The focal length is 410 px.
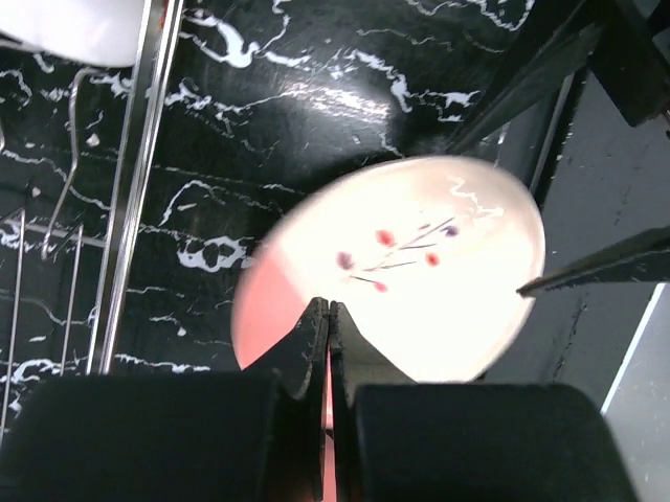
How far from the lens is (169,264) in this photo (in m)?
0.272

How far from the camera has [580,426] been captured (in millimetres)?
32

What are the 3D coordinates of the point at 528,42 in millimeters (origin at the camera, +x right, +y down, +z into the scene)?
(76, -85, 161)

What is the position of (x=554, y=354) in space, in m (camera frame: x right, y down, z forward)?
(0.178, 0.081, 0.331)

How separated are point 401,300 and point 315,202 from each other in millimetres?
80

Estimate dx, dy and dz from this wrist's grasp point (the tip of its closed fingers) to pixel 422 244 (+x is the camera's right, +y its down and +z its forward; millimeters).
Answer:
(49, -25, 77)

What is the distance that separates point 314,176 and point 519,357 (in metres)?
0.221

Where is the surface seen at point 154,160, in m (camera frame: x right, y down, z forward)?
(-0.112, -0.058, 0.250)

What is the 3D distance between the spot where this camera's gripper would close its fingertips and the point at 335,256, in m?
0.074

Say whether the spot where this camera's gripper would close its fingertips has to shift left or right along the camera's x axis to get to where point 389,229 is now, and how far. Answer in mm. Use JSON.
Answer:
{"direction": "right", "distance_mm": 30}

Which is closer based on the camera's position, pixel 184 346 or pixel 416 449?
pixel 416 449

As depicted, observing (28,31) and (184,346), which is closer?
(28,31)

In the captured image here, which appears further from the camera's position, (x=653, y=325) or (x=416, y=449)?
(x=653, y=325)

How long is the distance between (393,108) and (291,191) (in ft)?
0.275

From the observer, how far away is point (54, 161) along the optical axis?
243 mm

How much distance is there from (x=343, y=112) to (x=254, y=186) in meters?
0.073

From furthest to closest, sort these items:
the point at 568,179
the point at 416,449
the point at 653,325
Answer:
the point at 653,325 > the point at 568,179 > the point at 416,449

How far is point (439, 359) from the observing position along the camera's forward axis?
0.848ft

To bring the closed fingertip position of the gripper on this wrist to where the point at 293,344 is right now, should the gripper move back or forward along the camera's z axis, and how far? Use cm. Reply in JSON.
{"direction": "back", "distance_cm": 5.0}

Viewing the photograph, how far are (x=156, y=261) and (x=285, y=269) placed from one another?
0.106 metres

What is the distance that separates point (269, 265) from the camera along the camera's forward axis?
0.215 metres

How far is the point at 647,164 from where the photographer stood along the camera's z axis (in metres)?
0.288

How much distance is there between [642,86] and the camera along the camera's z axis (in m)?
0.166

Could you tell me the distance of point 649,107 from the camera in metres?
0.169

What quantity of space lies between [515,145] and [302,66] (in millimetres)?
152

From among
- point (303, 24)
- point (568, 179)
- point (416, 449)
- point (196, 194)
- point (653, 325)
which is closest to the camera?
point (416, 449)

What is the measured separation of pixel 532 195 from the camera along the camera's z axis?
292mm
